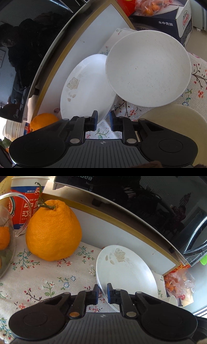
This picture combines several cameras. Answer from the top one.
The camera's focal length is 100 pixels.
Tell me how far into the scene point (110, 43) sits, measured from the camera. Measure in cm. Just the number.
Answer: 23
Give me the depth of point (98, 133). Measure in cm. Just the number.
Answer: 17
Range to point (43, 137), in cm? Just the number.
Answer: 5
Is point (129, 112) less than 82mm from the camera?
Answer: No.
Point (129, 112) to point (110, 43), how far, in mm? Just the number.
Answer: 174
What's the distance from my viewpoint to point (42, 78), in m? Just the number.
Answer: 0.26
